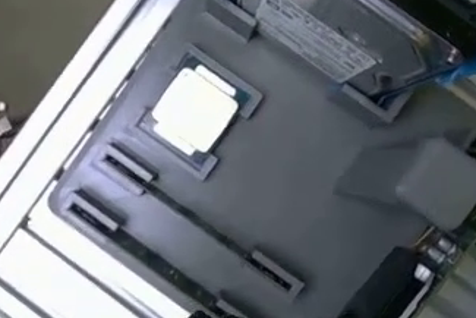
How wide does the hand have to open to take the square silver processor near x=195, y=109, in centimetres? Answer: Around 4.3 centimetres
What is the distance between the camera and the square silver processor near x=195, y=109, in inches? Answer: Around 13.6 inches
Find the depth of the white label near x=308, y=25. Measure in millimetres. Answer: Around 273 millimetres
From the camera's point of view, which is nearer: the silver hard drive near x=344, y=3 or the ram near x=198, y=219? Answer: The silver hard drive
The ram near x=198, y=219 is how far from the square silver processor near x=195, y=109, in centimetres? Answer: Around 6.8 centimetres
